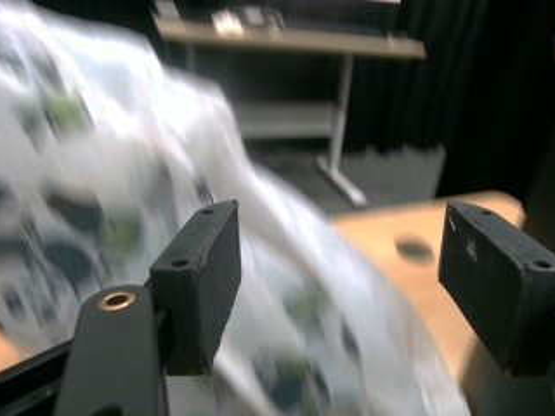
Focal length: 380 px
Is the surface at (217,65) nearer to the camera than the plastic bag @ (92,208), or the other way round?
The plastic bag @ (92,208)
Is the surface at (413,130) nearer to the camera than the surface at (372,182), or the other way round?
The surface at (372,182)
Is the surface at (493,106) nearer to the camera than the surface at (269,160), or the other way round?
The surface at (493,106)
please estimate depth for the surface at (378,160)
7.5 ft
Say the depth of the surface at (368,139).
7.5 ft
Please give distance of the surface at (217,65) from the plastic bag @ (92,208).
5.8 ft
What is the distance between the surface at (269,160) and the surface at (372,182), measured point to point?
1.9 ft
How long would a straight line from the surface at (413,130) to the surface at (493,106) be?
3.5 ft
